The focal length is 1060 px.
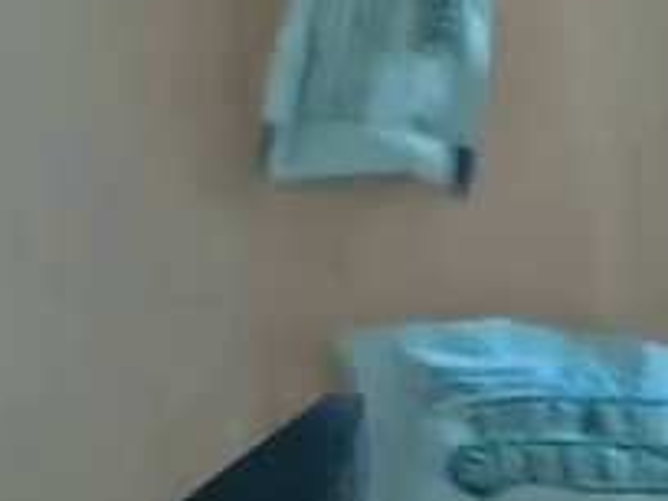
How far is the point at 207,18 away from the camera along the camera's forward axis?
150 millimetres

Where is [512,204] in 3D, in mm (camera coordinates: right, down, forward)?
(24, -6, 142)

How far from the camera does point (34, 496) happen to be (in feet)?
0.477

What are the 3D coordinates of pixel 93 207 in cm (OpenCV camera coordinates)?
(-3.2, -0.6, 14.9)

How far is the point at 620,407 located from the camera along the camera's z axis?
13.0 centimetres

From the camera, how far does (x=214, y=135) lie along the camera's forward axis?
148 millimetres

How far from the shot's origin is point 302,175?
14.1 cm

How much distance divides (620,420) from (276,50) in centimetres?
6.5

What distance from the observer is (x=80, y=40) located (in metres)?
0.152

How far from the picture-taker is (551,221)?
14.1 centimetres

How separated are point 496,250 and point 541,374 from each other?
0.73 inches

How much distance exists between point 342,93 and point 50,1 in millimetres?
44

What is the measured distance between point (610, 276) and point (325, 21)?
0.051 meters

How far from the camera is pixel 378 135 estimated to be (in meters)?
0.139

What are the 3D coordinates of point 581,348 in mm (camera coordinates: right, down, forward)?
(32, 13, 136)

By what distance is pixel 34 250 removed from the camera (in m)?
0.149

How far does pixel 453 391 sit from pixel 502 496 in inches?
0.56

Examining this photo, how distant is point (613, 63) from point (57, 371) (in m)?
0.086
